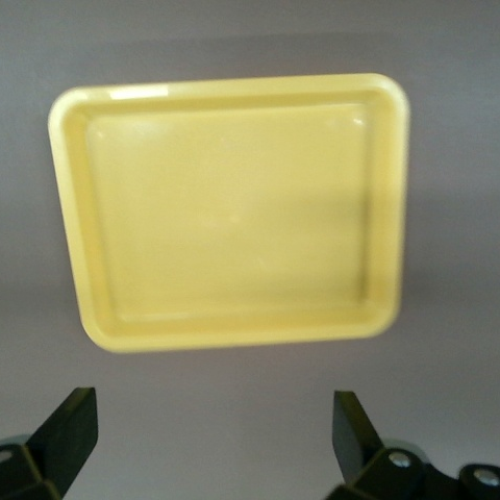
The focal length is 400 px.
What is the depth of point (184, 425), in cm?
49.2
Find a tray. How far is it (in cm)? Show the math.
Location: (234, 207)
Edges: (65, 221), (403, 204)
Size in pixels = sqrt((403 - 65)**2 + (221 - 204)**2) = 338 px
Actual size ~ 33.9 cm
Depth = focal length * actual size / size in pixels = 400 * 33.9 / 338 = 40.1 cm
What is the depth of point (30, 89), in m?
0.39
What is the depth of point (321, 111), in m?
0.40
